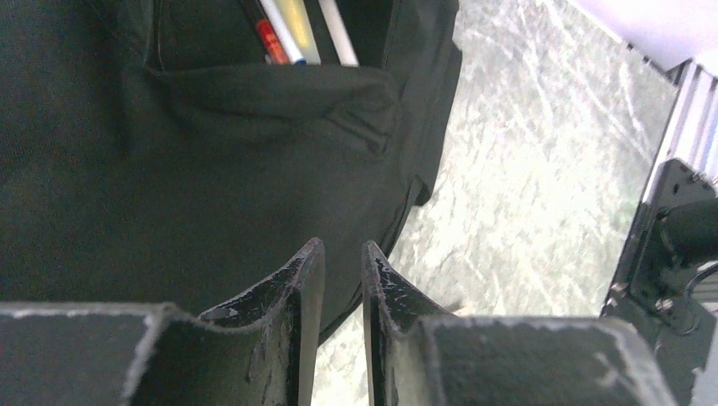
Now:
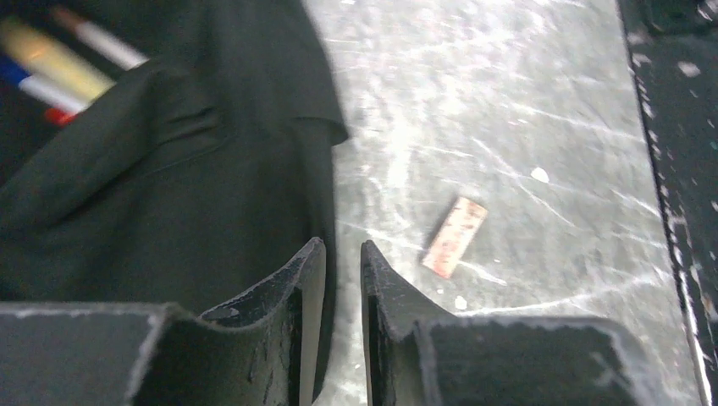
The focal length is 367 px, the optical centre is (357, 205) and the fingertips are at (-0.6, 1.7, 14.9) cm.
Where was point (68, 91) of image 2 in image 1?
[289, 29]
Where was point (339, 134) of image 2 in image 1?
[422, 199]
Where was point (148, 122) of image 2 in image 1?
[337, 101]
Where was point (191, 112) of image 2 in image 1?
[378, 128]
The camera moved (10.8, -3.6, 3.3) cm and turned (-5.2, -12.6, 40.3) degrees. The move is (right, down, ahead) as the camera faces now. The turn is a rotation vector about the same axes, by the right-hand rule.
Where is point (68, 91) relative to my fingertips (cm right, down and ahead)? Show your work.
Same point in image 1: (289, 29)
Lens distortion: small
With the camera's turn undone = (289, 29) rotated by (5.2, 12.6, -40.3) degrees = (256, 58)
Disparity in x = 256 - 68 = 188 px
Pixels from centre = 256 - 357 = -101 px
Depth = (focal length * move right - pixels from centre * move ahead) / disparity = (367 * 10.8 - (-101) * 3.3) / 188 = (3963.6 - (-333.3)) / 188 = 4296.9 / 188 = 22.9 cm
Right of the camera ~ -18.4 cm
Down from the camera ~ -7.2 cm
From the fingertips = (right, down, depth) - fingertips = (-18.4, -7.2, 22.9) - (-0.6, 1.7, 14.9) = (-17.8, -8.9, 8.0) cm
Would the fingertips close on that exact spot? no
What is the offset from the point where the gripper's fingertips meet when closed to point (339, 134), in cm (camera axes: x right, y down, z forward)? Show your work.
Same point in image 1: (422, 199)
Lens distortion: small
With the camera's turn undone = (422, 199) rotated by (5.2, 12.6, -40.3) degrees = (471, 94)
Disparity in x = 471 - 339 = 132 px
Pixels from centre = 471 - 357 = 114 px
Depth = (focal length * move right - pixels from centre * move ahead) / disparity = (367 * 10.8 - 114 * 3.3) / 132 = (3963.6 - 376.2) / 132 = 3587.4 / 132 = 27.2 cm
Right of the camera = (x - centre x) * depth / focal length = (339 - 357) * 27.2 / 367 = -1.3 cm
Down from the camera = (y - centre y) * depth / focal length = (134 - 205) * 27.2 / 367 = -5.3 cm
From the fingertips = (right, down, depth) - fingertips = (-1.3, -5.3, 27.2) - (-0.6, 1.7, 14.9) = (-0.7, -7.0, 12.3) cm
Would the fingertips close on that exact spot? no
